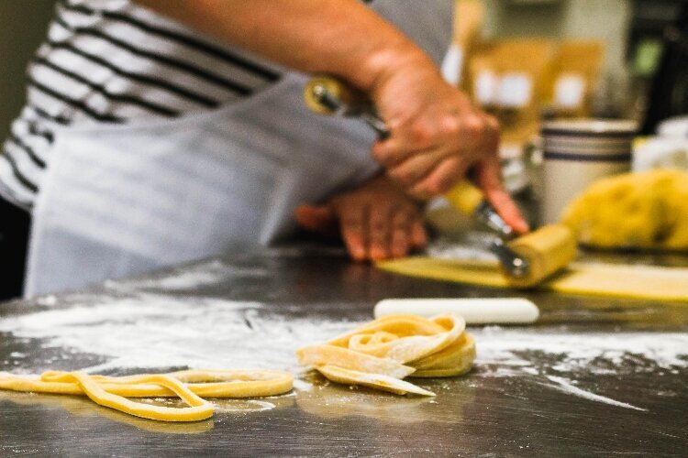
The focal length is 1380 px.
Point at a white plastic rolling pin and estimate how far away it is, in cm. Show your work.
Pixel: (465, 309)
Edges: (375, 305), (538, 312)
Apparent size = sqrt((538 - 375)**2 + (312 - 305)**2) = 163 px
Actual size ~ 11.3 cm
Distance = focal length * actual size / apparent size = 1380 * 11.3 / 163 = 95.7 cm
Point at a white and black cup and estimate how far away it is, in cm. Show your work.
Pixel: (581, 158)
Edges: (540, 204), (626, 120)
Apparent size = sqrt((626 - 540)**2 + (204 - 120)**2) = 120 px
Actual size ~ 11.9 cm
Distance = focal length * actual size / apparent size = 1380 * 11.9 / 120 = 136.8 cm
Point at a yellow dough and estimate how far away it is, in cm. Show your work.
Pixel: (395, 352)
Edges: (300, 363), (474, 344)
Apparent size = sqrt((474 - 300)**2 + (363 - 344)**2) = 175 px
Actual size ~ 10.8 cm
Distance = focal length * actual size / apparent size = 1380 * 10.8 / 175 = 85.2 cm
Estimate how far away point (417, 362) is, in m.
0.853
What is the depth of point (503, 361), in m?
0.893
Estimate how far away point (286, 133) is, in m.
1.286
